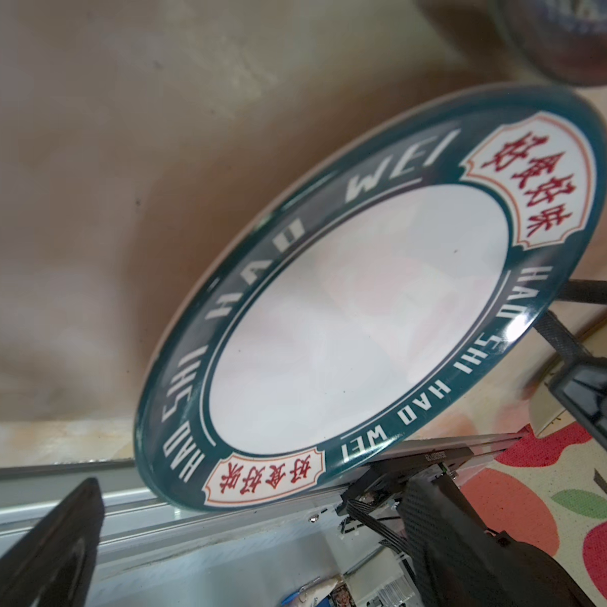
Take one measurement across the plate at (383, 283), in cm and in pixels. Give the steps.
Physical span: about 15.5 cm
Edge pixels: (144, 478), (597, 113)
Span in pixels = sqrt((597 - 144)^2 + (478 - 113)^2) = 582 px
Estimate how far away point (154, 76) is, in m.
0.059
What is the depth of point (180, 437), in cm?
11.1
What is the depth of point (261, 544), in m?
0.287
